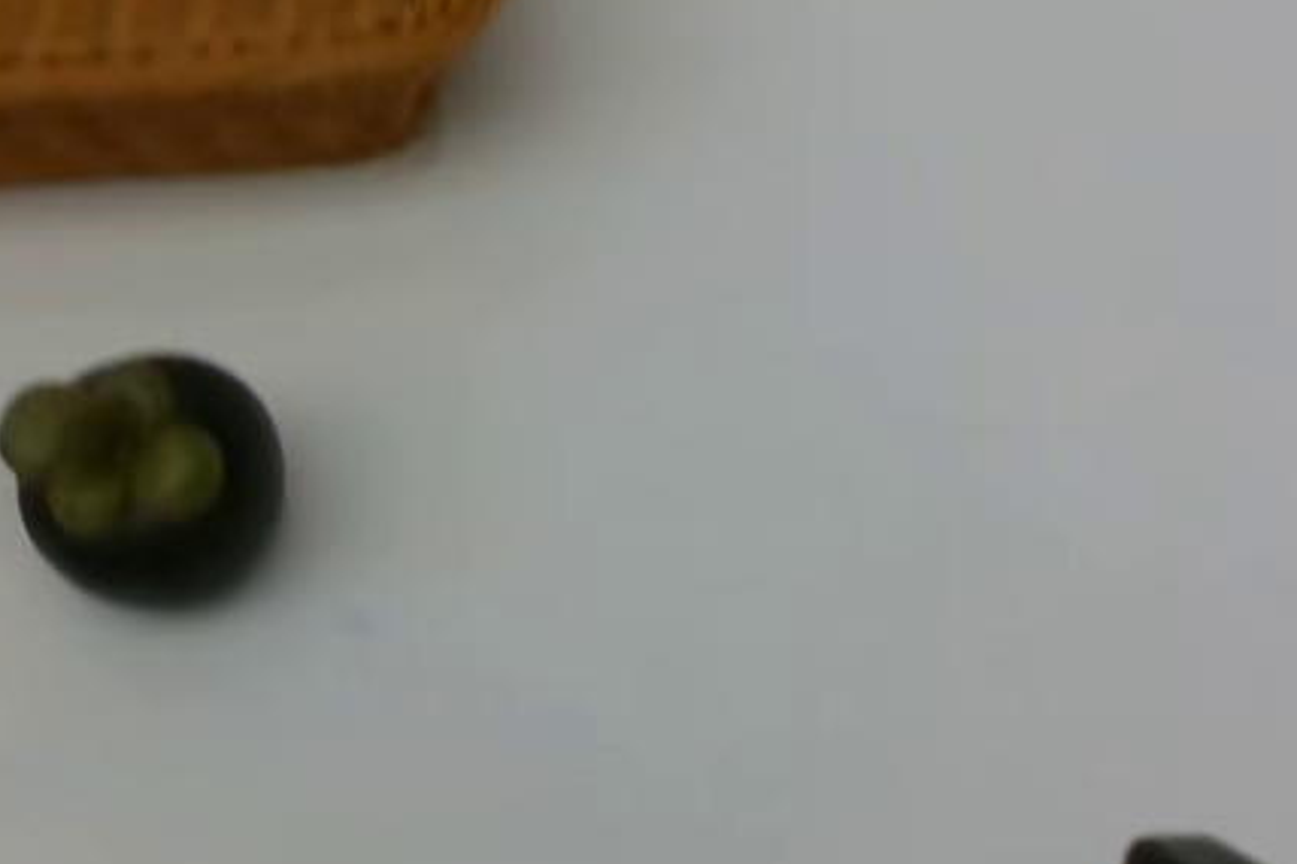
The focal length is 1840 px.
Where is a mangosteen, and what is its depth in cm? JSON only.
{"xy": [143, 459], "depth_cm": 40.1}
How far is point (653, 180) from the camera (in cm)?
50.7
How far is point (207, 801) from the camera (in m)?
0.41
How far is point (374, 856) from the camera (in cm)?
39.4
